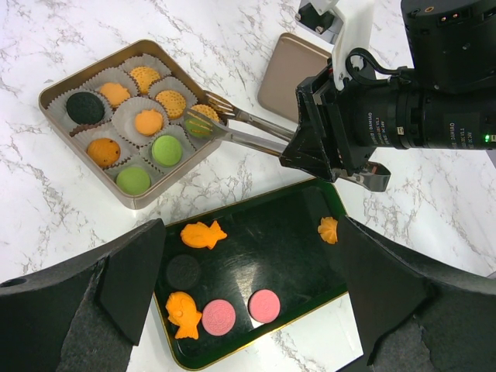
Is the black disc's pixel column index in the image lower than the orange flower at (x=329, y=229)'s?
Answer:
Yes
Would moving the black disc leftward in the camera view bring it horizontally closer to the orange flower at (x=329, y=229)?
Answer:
No
